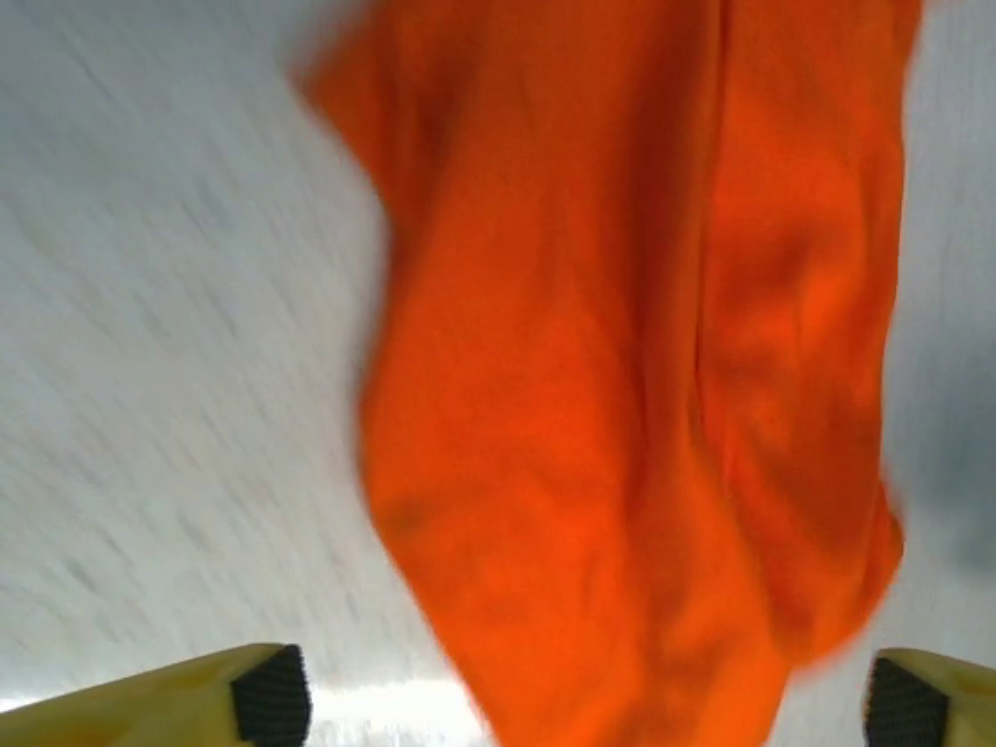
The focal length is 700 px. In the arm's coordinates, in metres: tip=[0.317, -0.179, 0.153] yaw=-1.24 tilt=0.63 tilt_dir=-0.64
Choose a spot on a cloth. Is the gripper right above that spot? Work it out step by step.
Cloth: pixel (644, 195)
Spot straight below the gripper: (348, 489)
Error right in the picture ≈ 0.099 m
Error up in the picture ≈ 0.093 m
Picture right, in the arm's axes = (cos(yaw), sin(yaw)) = (cos(-1.24), sin(-1.24)) = (0.325, -0.946)
Picture up, in the arm's axes = (-sin(yaw), cos(yaw)) = (0.946, 0.325)
Move = error right * picture right + error up * picture up = 0.099 * (0.325, -0.946) + 0.093 * (0.946, 0.325) = (0.120, -0.063) m
Goal = tip + move = (0.317, -0.179) + (0.120, -0.063) = (0.437, -0.242) m
Length of the move = sqrt(0.120^2 + (-0.063)^2) = 0.136 m
Lined up (within 0.02 m)? 0.136 >= 0.02, so no
